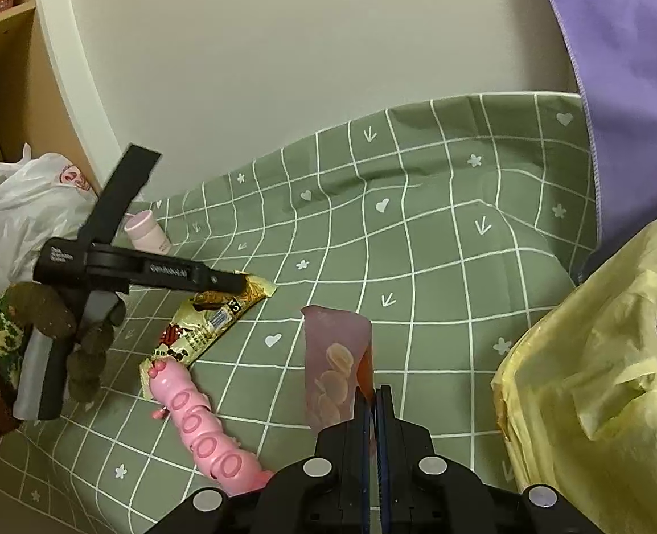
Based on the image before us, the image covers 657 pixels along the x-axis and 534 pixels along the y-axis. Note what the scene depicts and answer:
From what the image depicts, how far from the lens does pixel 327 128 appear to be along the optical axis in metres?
0.37

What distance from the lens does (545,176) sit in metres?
0.28

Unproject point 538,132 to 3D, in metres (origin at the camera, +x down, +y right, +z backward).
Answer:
(-0.124, 0.178, -0.252)

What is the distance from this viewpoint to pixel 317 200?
394mm

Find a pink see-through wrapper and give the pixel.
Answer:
(330,370)

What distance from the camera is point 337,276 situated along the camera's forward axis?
33.5 centimetres

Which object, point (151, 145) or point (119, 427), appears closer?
point (119, 427)

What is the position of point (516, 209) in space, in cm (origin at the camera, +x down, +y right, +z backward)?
(-5.6, 16.6, -28.0)

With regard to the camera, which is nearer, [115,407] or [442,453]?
[442,453]

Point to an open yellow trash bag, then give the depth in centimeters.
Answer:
(595, 411), 9.2 centimeters

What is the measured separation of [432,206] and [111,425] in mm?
356

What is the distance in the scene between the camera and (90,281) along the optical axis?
0.20 m

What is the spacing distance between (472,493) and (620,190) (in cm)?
25.9

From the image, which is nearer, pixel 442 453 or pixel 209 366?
pixel 442 453

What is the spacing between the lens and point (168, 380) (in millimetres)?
243

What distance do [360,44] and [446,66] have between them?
0.09 meters

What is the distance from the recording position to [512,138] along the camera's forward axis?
0.27 metres

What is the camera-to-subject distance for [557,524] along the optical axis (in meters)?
0.04

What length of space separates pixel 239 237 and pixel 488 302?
319mm
